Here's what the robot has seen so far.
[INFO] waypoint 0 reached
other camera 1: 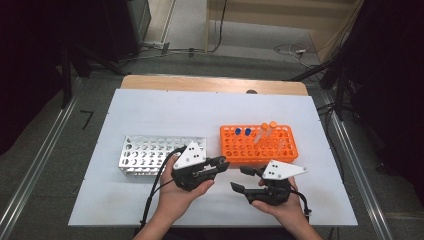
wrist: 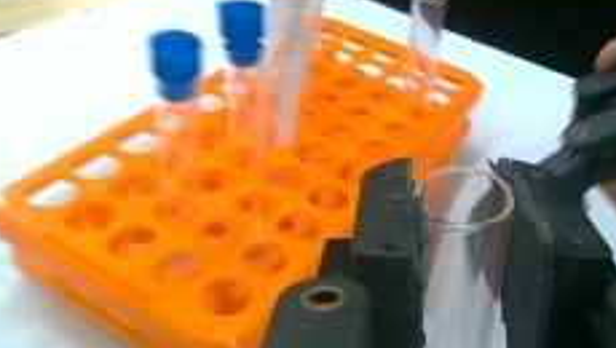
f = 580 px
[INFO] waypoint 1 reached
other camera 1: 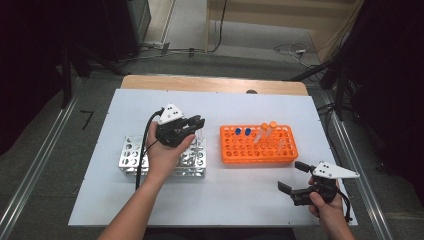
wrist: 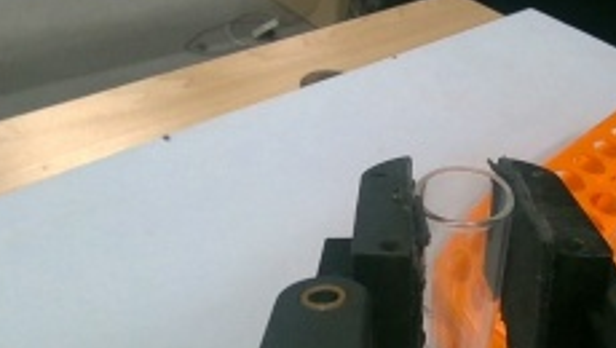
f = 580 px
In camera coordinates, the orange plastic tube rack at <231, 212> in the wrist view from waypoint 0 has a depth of 24.7cm.
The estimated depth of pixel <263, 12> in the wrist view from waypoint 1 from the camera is 211.0cm.
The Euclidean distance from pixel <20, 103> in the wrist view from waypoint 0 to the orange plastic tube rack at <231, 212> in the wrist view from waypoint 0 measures 20.4cm.
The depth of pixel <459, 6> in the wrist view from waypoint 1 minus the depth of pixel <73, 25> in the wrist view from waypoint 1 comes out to -132.9cm.
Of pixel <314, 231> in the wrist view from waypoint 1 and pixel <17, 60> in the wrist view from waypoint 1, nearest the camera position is pixel <314, 231> in the wrist view from waypoint 1.
